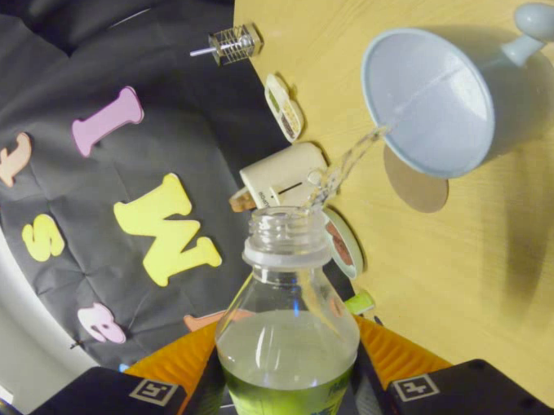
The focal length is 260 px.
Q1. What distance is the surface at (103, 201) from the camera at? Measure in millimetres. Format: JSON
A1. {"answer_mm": 743}

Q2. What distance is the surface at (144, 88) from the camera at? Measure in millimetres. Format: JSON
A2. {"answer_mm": 660}

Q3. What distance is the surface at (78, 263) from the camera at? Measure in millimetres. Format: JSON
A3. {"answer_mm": 778}

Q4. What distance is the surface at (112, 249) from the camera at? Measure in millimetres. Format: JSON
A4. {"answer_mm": 783}

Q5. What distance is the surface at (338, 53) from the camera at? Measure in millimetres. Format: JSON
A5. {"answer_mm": 278}

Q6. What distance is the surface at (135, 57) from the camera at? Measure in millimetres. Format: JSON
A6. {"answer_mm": 623}

